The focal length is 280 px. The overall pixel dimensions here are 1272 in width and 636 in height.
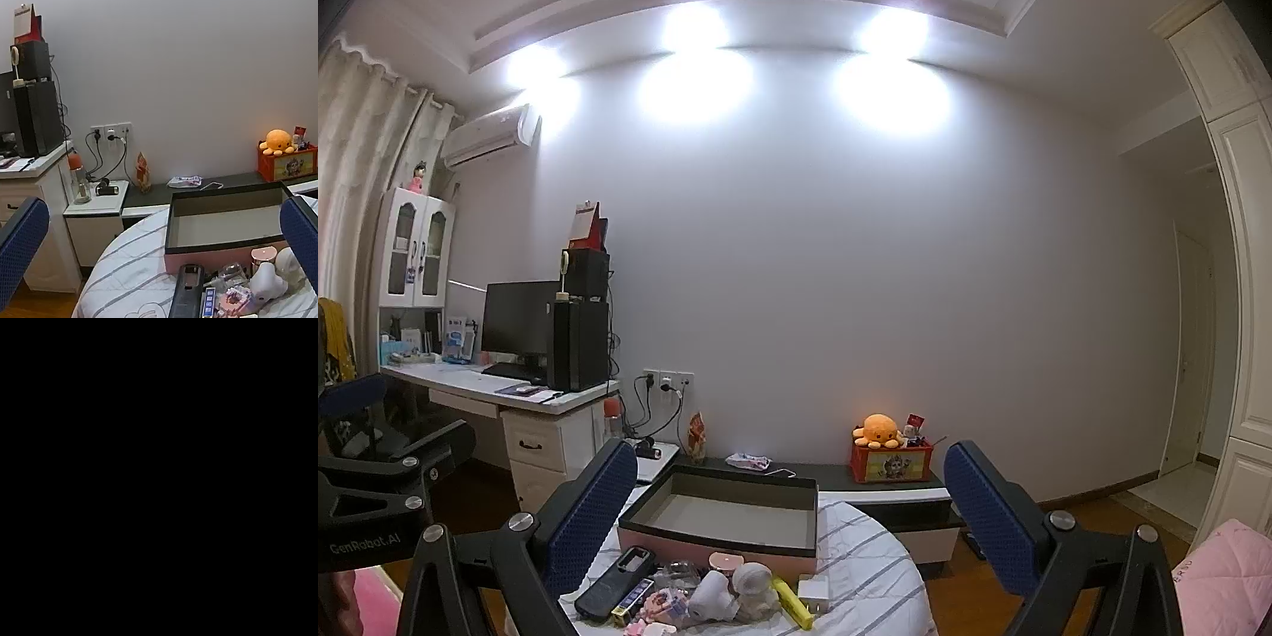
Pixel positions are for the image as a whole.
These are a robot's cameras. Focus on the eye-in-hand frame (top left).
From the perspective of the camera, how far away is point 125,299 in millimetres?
421

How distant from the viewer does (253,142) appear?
5.330ft

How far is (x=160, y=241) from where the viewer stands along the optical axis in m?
0.586

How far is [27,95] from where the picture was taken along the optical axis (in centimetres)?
122.6

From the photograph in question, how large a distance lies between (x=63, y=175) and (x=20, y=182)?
300mm

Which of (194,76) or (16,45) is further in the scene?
(194,76)

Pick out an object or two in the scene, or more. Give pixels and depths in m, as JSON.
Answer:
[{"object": "black remote", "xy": [186, 300], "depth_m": 0.381}]

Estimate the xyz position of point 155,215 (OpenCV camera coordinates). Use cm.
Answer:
(-0.9, 14.3, 69.7)

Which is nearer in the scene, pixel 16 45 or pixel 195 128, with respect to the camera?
pixel 16 45

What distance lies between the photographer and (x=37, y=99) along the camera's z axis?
49.69 inches

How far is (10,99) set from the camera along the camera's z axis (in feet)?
4.031

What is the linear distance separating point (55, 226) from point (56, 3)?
1.241 meters

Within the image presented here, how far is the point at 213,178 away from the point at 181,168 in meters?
0.202

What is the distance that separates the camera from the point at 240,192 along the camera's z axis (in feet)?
2.179

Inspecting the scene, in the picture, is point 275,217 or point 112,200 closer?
point 275,217

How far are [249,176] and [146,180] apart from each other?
24.15 inches

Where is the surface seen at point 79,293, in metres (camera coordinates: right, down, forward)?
(-0.427, 0.744, 1.359)

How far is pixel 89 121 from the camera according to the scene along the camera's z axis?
1.599 meters
